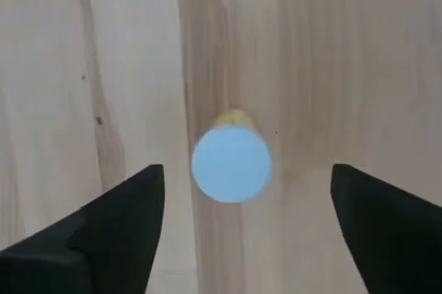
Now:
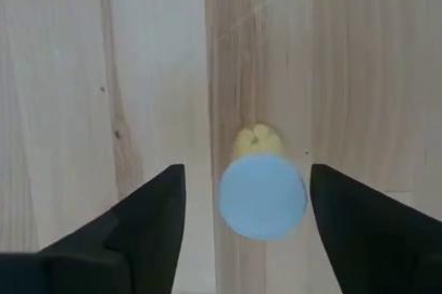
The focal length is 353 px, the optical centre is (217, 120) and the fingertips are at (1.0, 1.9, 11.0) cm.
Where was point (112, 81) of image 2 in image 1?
[93, 70]
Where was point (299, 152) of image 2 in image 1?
[269, 132]
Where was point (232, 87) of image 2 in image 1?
[206, 74]
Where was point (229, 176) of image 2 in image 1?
[202, 146]
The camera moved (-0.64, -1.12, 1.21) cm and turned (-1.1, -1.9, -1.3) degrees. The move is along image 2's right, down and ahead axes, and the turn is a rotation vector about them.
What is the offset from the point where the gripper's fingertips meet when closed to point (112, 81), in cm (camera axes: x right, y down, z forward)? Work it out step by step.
Match in image 1: (93, 70)
Lens distortion: small
Corrected for the turn = (93, 70) rotated by (1.1, 1.9, 1.3) degrees = (107, 61)
Disparity in y = 61 - 81 = -20 px
Pixels from centre = 61 - 120 = -59 px
Depth = (focal length · move down - pixels from centre · move ahead) / disparity = (353 · (-1.12) - (-59) · 1.21) / (-20) = (-395.36 - (-71.39)) / (-20) = -323.97 / (-20) = 16.2 cm
Right of the camera = (x - centre x) · depth / focal length = (112 - 217) · 16.2 / 353 = -4.8 cm
Down from the camera = (y - centre y) · depth / focal length = (81 - 120) · 16.2 / 353 = -1.8 cm
From the fingertips = (right, down, depth) - fingertips = (-4.8, -1.8, 16.2) - (1.0, 1.9, 11.0) = (-5.8, -3.7, 5.2) cm
If I closed now, would that point be between the fingertips? no
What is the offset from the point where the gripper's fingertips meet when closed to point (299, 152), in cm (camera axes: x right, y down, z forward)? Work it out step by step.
Match in image 1: (269, 132)
Lens distortion: small
Corrected for the turn = (269, 132) rotated by (1.1, 1.9, 1.3) degrees = (281, 127)
Disparity in y = 127 - 152 = -25 px
Pixels from centre = 127 - 120 = 7 px
Depth = (focal length · move down - pixels from centre · move ahead) / disparity = (353 · (-1.12) - 7 · 1.21) / (-25) = (-395.36 - 8.47) / (-25) = -403.83 / (-25) = 16.2 cm
Right of the camera = (x - centre x) · depth / focal length = (299 - 217) · 16.2 / 353 = 3.8 cm
Down from the camera = (y - centre y) · depth / focal length = (152 - 120) · 16.2 / 353 = 1.5 cm
From the fingertips = (right, down, depth) - fingertips = (3.8, 1.5, 16.2) - (1.0, 1.9, 11.0) = (2.8, -0.4, 5.2) cm
If I closed now, would that point be between the fingertips? no
